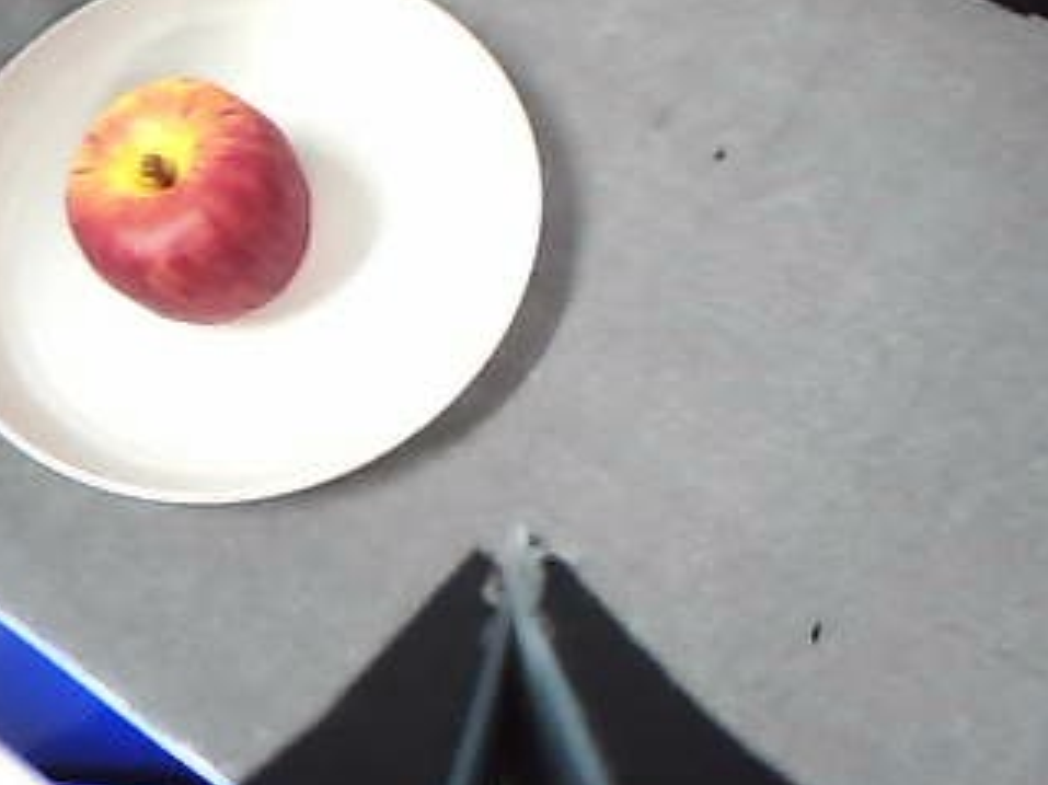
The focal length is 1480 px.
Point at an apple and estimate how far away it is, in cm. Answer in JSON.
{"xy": [185, 195], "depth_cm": 43.3}
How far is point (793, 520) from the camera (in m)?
0.453
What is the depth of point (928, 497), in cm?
45.4
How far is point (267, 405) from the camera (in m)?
0.470
